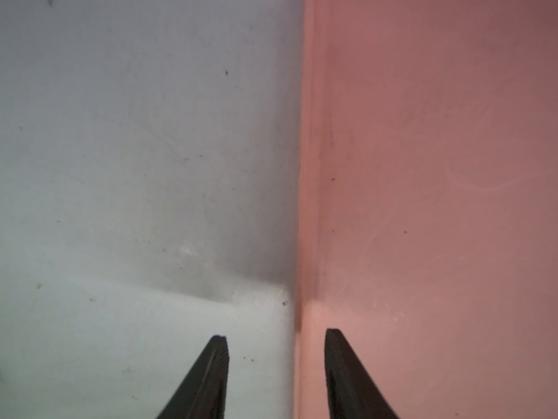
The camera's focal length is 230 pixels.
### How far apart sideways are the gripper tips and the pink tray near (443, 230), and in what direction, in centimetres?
8 cm right.

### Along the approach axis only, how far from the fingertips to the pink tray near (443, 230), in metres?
Looks like 0.02 m.

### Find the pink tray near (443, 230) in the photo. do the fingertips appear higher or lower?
In the photo, the fingertips appear lower than the pink tray near (443, 230).

